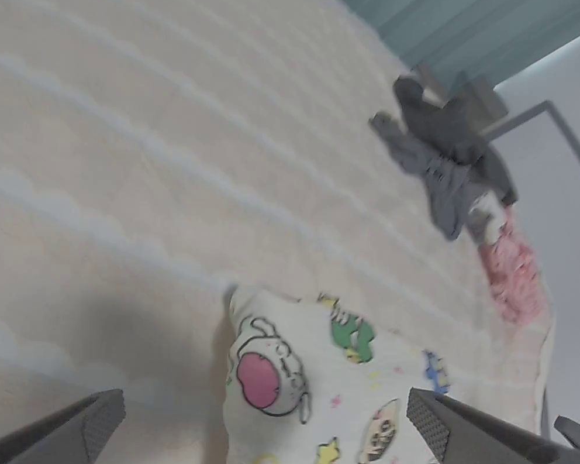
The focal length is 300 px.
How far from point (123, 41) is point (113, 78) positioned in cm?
5.2

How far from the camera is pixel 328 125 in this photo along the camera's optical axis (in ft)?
1.268

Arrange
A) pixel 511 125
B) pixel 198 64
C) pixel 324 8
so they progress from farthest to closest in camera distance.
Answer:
1. pixel 511 125
2. pixel 324 8
3. pixel 198 64

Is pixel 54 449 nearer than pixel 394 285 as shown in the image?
Yes

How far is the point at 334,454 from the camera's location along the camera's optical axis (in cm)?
15.0

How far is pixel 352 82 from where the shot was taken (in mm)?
532

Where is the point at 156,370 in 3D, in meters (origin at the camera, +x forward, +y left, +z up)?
(0.143, 0.071, -0.074)

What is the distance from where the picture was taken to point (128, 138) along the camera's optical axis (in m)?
0.184

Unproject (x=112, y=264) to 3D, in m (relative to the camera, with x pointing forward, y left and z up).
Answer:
(0.149, 0.097, -0.017)

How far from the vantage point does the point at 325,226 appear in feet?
0.956

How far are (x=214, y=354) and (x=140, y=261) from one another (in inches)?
2.77

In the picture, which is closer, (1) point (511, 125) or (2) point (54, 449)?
(2) point (54, 449)

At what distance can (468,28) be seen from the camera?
120.1cm

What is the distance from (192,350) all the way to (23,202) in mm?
126

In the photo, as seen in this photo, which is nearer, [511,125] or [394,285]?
[394,285]

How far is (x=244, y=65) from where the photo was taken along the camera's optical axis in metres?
0.314

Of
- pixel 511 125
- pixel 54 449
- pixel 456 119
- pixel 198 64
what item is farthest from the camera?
pixel 511 125

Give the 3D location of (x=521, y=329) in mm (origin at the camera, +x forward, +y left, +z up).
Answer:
(633, -581, -235)

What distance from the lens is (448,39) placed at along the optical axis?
4.180 ft

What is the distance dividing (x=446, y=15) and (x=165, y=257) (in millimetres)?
1632

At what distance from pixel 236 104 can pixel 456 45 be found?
159.5 centimetres

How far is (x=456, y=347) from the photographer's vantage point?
0.399 meters

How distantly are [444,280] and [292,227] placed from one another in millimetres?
319
